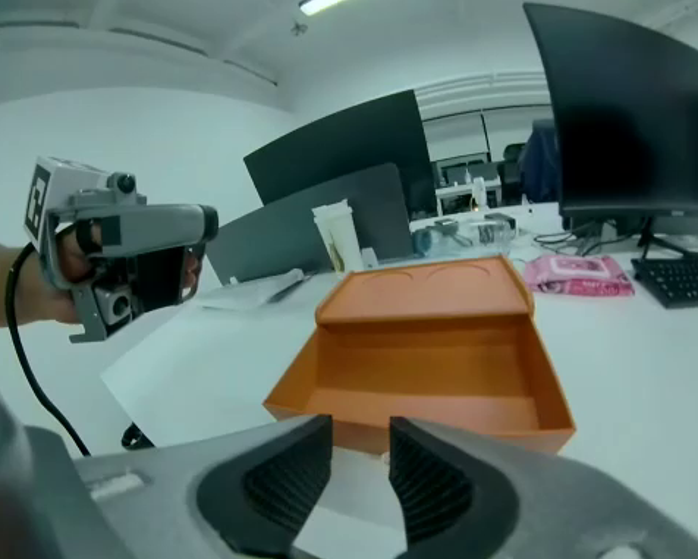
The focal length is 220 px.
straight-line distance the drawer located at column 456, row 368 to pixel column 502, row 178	2626 mm
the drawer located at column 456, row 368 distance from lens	212 mm
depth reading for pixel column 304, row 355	242 mm
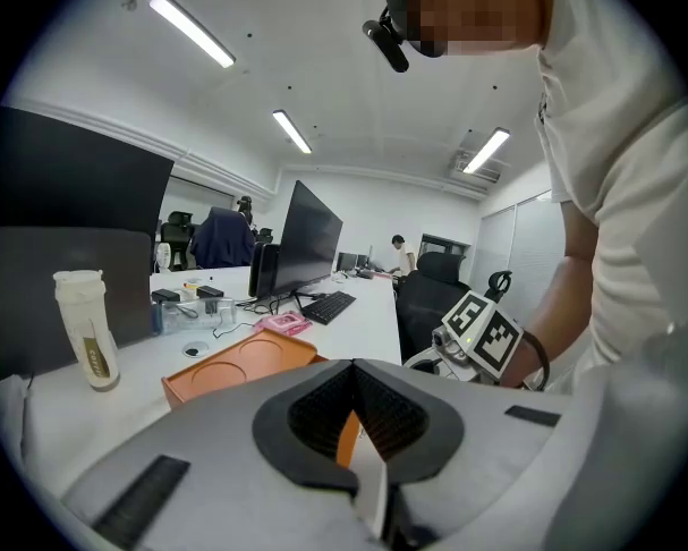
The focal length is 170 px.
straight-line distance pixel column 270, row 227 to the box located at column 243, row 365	4601 mm
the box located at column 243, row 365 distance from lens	252 mm
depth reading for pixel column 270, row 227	4247 mm
